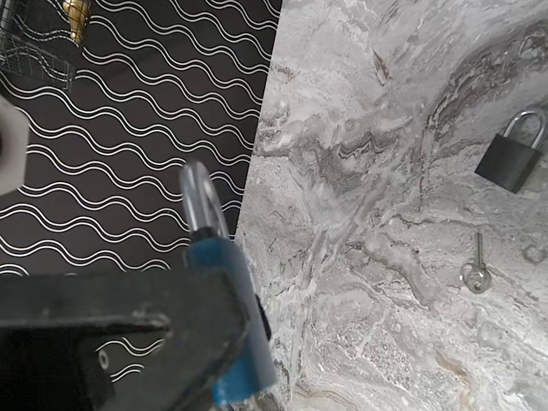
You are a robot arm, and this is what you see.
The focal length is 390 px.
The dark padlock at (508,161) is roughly 3.0 cm across.
